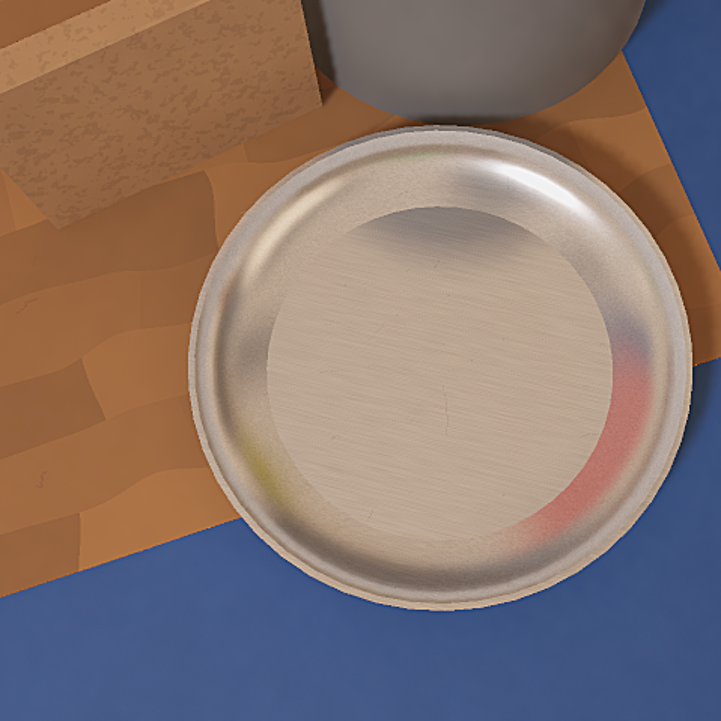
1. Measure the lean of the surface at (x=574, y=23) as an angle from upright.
1°
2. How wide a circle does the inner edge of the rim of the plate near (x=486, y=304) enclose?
0.171 m
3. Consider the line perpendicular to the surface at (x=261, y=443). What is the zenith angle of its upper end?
21°
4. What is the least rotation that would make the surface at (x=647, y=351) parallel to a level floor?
28°
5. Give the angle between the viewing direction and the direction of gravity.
16°
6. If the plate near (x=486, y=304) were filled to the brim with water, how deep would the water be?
0.019 m
